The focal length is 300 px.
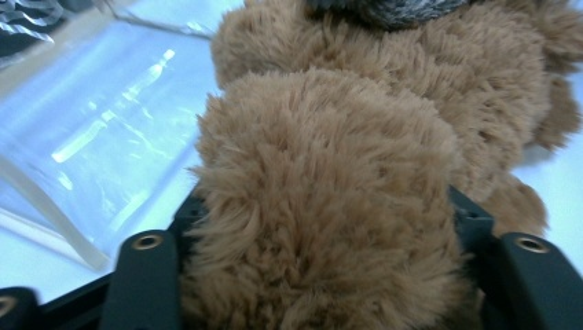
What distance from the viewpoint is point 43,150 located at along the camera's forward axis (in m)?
0.249

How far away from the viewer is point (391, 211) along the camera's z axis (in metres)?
0.072

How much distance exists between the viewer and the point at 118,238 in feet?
0.670

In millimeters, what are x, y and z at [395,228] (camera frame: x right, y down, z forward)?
(24, 15, 70)

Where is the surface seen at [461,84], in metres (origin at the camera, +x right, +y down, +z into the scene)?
(0.071, -0.034, 0.125)

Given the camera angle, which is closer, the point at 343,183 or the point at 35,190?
the point at 343,183

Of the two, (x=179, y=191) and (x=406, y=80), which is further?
(x=179, y=191)

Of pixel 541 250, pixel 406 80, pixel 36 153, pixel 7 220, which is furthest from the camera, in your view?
pixel 36 153

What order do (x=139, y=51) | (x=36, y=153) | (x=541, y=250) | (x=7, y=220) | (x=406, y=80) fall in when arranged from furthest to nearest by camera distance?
(x=139, y=51)
(x=36, y=153)
(x=7, y=220)
(x=406, y=80)
(x=541, y=250)

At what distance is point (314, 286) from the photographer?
6.3cm

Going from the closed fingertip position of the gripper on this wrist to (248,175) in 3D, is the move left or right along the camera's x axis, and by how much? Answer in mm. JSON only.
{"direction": "left", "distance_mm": 21}

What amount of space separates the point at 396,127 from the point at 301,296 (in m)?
0.052

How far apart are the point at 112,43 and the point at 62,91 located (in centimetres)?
7.8

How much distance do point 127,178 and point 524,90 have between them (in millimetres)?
257

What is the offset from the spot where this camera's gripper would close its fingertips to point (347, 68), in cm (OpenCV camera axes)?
(1.3, -4.6, 0.5)

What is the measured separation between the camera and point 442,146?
83mm

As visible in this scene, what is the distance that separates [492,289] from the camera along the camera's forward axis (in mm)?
67

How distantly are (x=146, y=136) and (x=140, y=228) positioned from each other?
0.085 metres

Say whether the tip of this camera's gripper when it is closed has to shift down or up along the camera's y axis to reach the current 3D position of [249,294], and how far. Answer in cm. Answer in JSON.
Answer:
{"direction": "down", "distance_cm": 2.0}

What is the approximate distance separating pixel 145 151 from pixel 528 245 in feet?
0.821

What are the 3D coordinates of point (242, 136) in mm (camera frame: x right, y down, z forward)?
(-14, -8, 85)

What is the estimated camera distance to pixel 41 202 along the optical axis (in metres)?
0.222

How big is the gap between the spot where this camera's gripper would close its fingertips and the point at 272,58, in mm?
62

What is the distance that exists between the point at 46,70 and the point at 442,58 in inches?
14.52

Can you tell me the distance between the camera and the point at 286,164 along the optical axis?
7.8 cm

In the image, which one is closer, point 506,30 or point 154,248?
point 154,248

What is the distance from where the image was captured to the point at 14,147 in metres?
0.252
